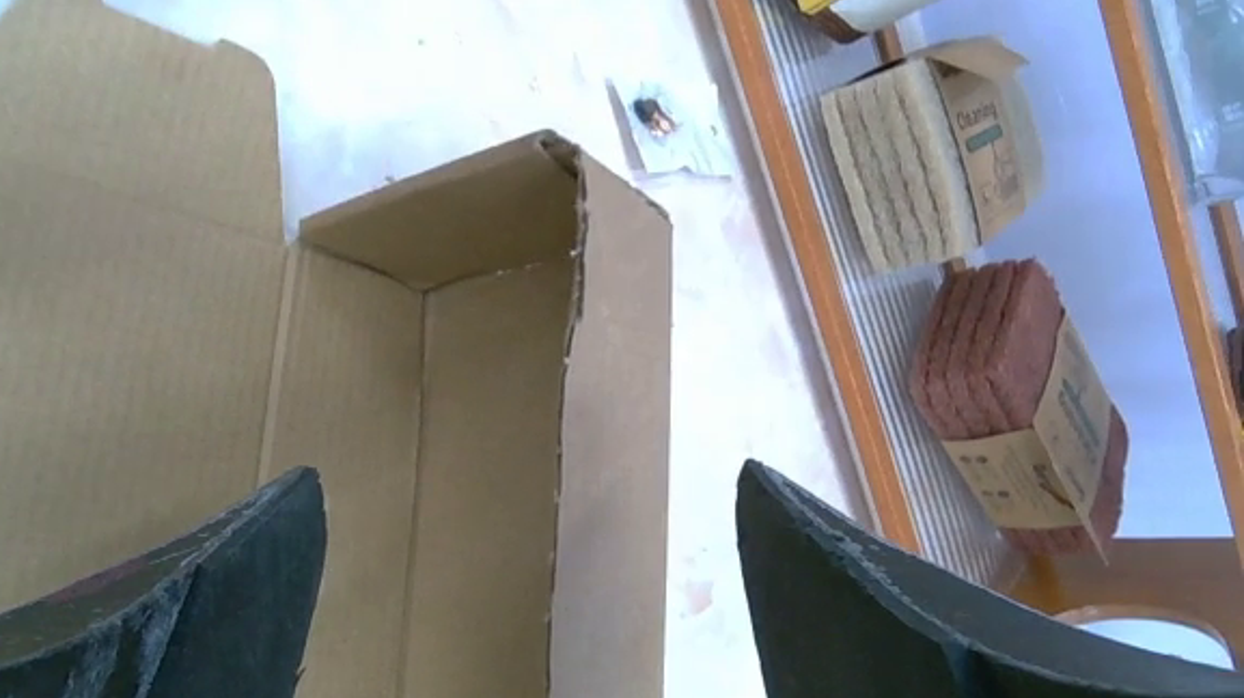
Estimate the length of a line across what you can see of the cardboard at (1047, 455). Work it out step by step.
True size: about 10.2 cm
Edges: (990, 515), (1107, 394)
Apparent size = sqrt((1107 - 990)^2 + (515 - 394)^2) = 168 px
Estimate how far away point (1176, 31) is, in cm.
37.4
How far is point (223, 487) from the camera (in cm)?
21.8
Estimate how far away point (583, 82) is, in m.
0.341
